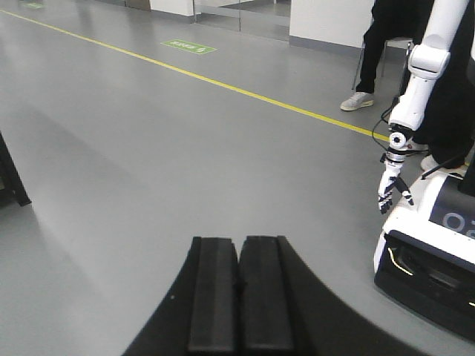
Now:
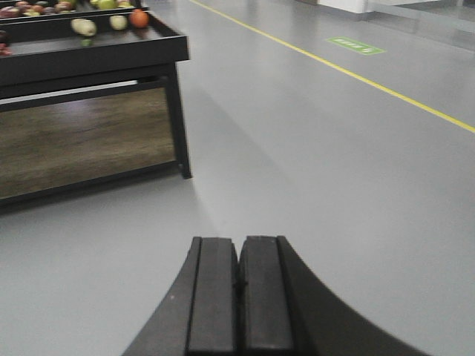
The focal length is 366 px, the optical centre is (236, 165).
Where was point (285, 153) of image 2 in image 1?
[133, 158]
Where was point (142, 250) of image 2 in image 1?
out of view
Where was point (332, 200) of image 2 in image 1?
[182, 193]
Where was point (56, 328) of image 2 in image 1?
out of view
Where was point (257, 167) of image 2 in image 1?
[106, 177]
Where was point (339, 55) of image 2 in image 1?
[177, 57]
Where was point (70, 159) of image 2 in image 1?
out of view
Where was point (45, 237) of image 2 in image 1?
out of view
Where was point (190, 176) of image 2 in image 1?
[28, 202]
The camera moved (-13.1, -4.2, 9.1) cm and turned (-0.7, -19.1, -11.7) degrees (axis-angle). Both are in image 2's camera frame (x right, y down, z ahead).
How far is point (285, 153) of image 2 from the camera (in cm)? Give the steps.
In image 1: (133, 158)
Lens distortion: small
Corrected for the turn = (133, 158) rotated by (0.7, 19.1, 11.7) degrees = (261, 146)
Disparity in x = 261 - 285 = -24 px
Pixels from centre = 261 - 236 = 25 px
Depth = (focal length × move right - pixels from centre × move ahead) / disparity = (366 × (-13.1) - 25 × 9.1) / (-24) = (-4794.6 - 227.5) / (-24) = -5022.1 / (-24) = 209.3 cm
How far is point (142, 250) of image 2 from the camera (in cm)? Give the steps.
In image 1: out of view, so can't triangulate
Estimated depth ≈ 145.0 cm
